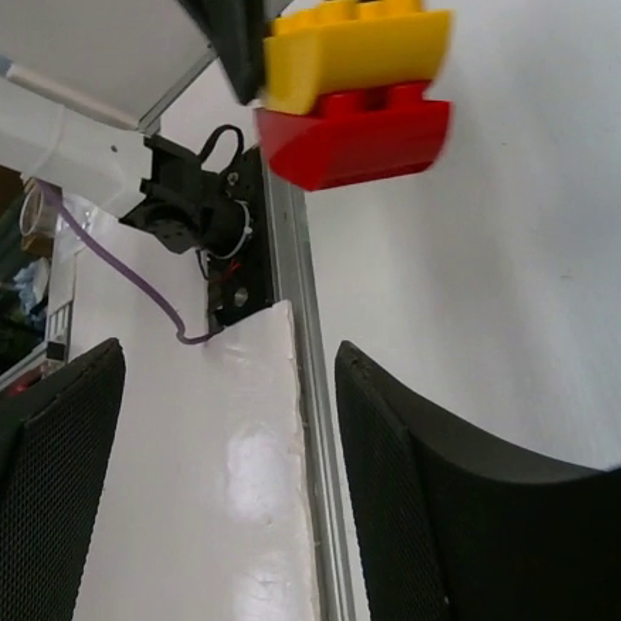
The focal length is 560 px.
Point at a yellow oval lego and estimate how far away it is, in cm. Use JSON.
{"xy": [339, 46], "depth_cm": 11.8}
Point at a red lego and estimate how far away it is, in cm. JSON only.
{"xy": [363, 135], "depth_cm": 12.5}
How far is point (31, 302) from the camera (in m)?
2.773
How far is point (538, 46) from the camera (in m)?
0.399
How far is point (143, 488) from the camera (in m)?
0.635
